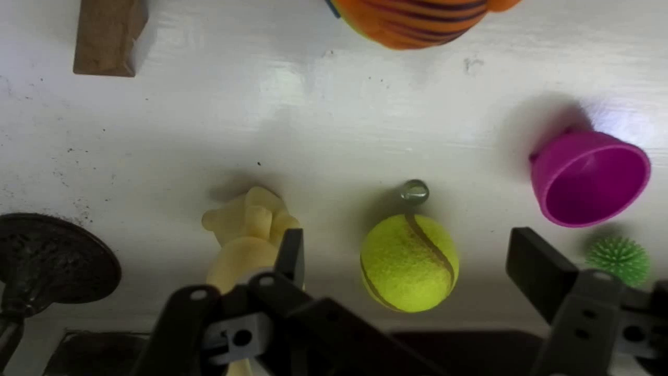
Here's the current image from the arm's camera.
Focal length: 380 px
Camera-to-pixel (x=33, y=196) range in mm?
About 252 mm
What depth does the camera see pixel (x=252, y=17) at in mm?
About 188 mm
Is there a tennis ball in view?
Yep
